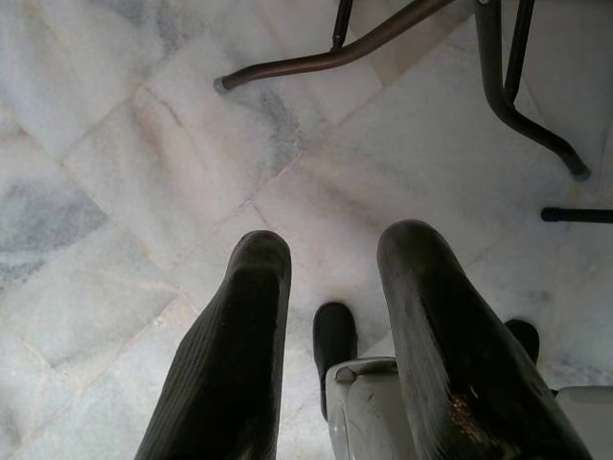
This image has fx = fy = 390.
What's the depth of the point at [397, 166] in this frame? 66.5 cm.
Distance of the point at [111, 366] relative to the point at [516, 220]? 72.5 cm.
In this picture, how far from the camera is the point at [111, 366]? 65.2 cm.
Judge whether the point at [567, 234] lies more than 100 cm away from the camera. Nope.
The point at [516, 220] — depth? 65.6 cm.
please estimate depth for the point at [456, 93] 67.0 cm.
Work out how far the point at [54, 231] is from the camera's viewpoint. 67.1 cm.
